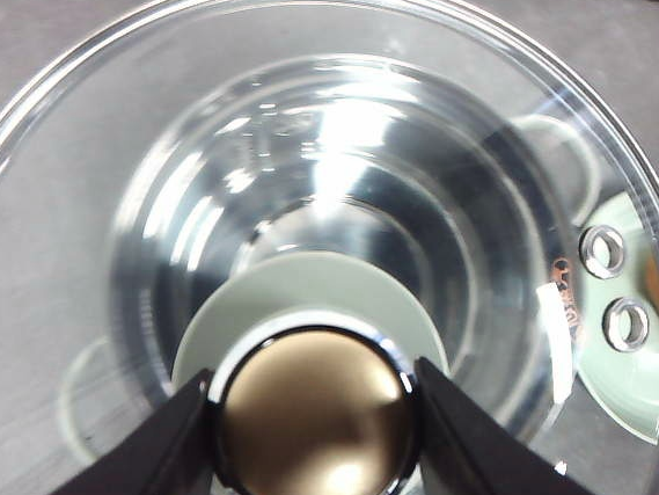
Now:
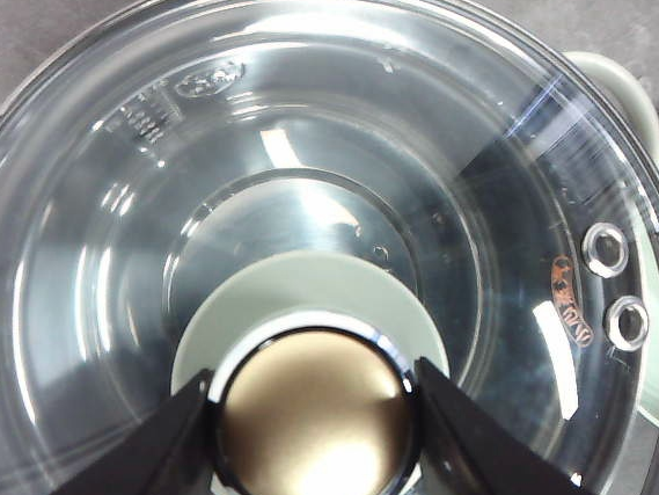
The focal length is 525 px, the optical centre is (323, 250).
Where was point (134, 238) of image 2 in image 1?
[225, 229]
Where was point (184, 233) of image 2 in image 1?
[258, 233]
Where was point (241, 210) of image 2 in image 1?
[299, 219]
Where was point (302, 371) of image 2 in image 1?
moved
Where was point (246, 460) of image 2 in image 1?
on the gripper
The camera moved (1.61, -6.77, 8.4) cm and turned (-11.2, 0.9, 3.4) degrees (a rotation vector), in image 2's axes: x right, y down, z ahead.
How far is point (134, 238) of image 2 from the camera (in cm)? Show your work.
Match in image 1: (225, 229)
Lens distortion: small
Corrected for the turn = (225, 229) rotated by (11.2, -0.9, -3.4) degrees = (209, 130)
Disparity in y = 130 − 238 = -108 px
Pixels from centre = 130 − 250 = -120 px
Depth = (focal length × move down − pixels from centre × move ahead) / disparity = (525 × (-6.77) − (-120) × 8.4) / (-108) = (-3554.25 − (-1008)) / (-108) = -2546.25 / (-108) = 23.6 cm
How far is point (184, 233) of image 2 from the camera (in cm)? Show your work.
Match in image 1: (258, 233)
Lens distortion: small
Corrected for the turn = (258, 233) rotated by (11.2, -0.9, -3.4) degrees = (244, 132)
Disparity in y = 132 − 233 = -101 px
Pixels from centre = 132 − 250 = -118 px
Depth = (focal length × move down − pixels from centre × move ahead) / disparity = (525 × (-6.77) − (-118) × 8.4) / (-101) = (-3554.25 − (-991.2)) / (-101) = -2563.05 / (-101) = 25.4 cm
